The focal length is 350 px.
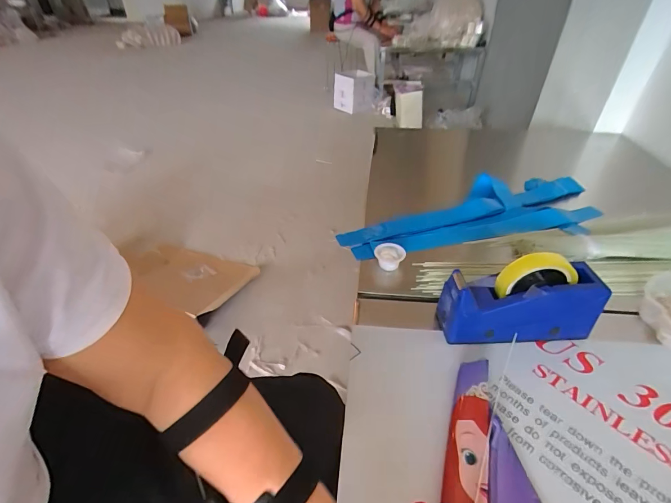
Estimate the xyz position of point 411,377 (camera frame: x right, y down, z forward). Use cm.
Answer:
(12.0, 19.7, 54.6)

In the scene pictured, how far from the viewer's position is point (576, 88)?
127.9 centimetres

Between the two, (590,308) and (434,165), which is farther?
(434,165)

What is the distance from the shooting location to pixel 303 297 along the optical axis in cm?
116.8

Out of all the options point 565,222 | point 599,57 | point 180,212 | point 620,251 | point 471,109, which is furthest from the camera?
point 471,109

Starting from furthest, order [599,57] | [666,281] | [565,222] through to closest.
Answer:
1. [599,57]
2. [565,222]
3. [666,281]

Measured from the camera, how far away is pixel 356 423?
1.886ft

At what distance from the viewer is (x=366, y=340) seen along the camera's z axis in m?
0.552

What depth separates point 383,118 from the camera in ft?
8.047

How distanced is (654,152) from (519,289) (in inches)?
40.08

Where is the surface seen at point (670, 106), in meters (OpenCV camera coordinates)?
(0.955, -0.415, 0.985)

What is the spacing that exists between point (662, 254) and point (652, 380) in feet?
0.965

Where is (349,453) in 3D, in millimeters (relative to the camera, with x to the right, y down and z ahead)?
(24, 331, 571)

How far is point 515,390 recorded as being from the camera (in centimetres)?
44.3

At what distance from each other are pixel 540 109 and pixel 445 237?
1096 millimetres

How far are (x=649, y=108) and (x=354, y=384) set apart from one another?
3.841 ft

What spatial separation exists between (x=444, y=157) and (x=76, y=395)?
4.147ft

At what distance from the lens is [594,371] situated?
461 millimetres

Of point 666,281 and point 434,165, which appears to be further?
point 434,165

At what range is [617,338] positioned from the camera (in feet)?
1.651

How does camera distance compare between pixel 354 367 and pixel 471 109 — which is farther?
pixel 471 109

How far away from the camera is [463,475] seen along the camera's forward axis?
14.25 inches

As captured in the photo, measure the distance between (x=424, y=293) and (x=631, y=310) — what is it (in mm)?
321
